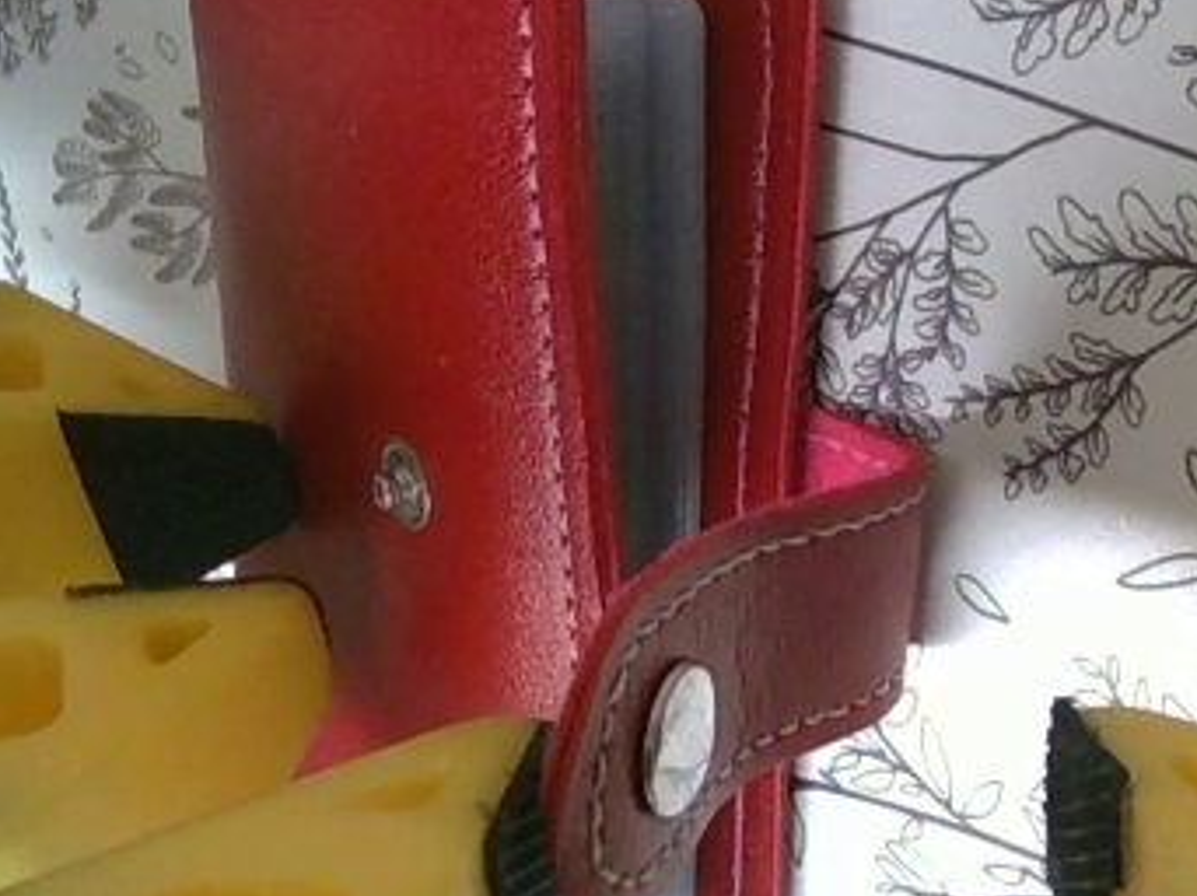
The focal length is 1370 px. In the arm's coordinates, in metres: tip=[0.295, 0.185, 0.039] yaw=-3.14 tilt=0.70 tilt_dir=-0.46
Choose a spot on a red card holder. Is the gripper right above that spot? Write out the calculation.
Red card holder: at (386, 54)
Where the gripper would land: (1010, 630)
Gap right in the picture ~ -0.042 m
Gap up in the picture ~ 0.049 m
Picture right, in the arm's axes = (cos(yaw), sin(yaw)) = (cos(-3.14), sin(-3.14)) = (-1.000, -0.002)
Picture up, in the arm's axes = (-sin(yaw), cos(yaw)) = (0.002, -1.000)
Move = gap right * picture right + gap up * picture up = -0.042 * (-1.000, -0.002) + 0.049 * (0.002, -1.000) = (0.042, -0.049) m
Target = tip + move = (0.295, 0.185) + (0.042, -0.049) = (0.337, 0.136) m
Length of the move = sqrt(0.042**2 + (-0.049)**2) = 0.065 m
Lined up (within 0.02 m)? 0.065 >= 0.02, so no
